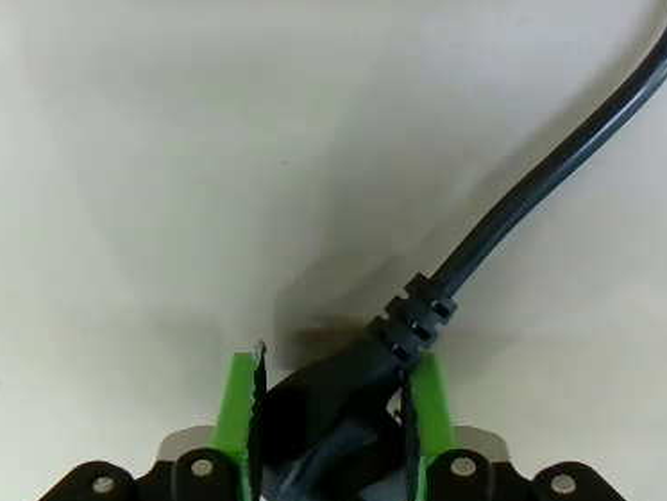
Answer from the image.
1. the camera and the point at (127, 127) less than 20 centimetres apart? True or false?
true
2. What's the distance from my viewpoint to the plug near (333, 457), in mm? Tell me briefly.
The plug near (333, 457) has a depth from the camera of 140 millimetres.
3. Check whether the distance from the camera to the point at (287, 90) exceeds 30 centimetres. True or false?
false
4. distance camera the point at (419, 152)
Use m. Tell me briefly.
The point at (419, 152) lies at roughly 0.148 metres from the camera.
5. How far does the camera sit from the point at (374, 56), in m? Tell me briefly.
From the lens, the point at (374, 56) is about 0.141 metres away.
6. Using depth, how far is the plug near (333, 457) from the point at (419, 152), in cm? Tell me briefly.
The 3D distance between the plug near (333, 457) and the point at (419, 152) comes to 7.2 centimetres.
